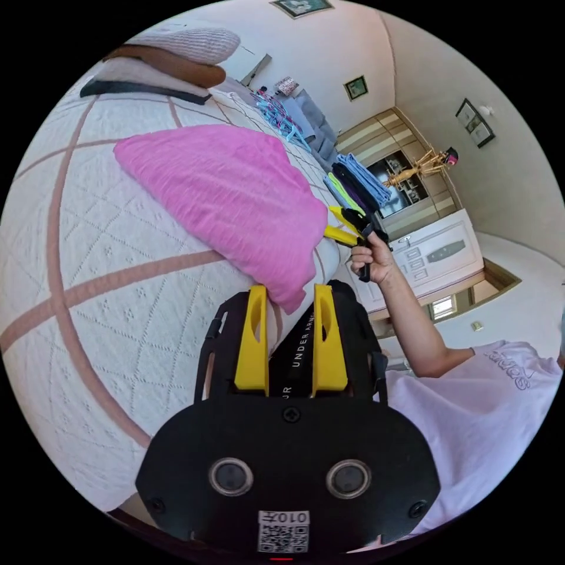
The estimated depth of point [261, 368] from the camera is 2.7 inches.
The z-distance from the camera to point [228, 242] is 5.9 inches.
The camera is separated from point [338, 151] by 124.1 inches.
